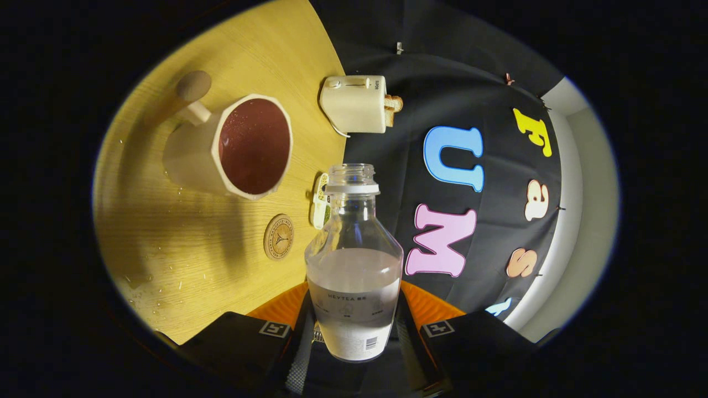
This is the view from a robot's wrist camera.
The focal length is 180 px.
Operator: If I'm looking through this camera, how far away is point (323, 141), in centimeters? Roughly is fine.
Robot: 47 centimeters.
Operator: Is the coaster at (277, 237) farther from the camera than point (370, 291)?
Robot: Yes.
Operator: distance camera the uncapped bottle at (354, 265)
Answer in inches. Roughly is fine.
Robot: 4 inches.
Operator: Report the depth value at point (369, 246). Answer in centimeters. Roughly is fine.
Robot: 10 centimeters.
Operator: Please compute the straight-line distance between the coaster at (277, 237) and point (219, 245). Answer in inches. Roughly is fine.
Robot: 5 inches.
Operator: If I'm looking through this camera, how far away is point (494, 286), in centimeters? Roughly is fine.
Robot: 67 centimeters.
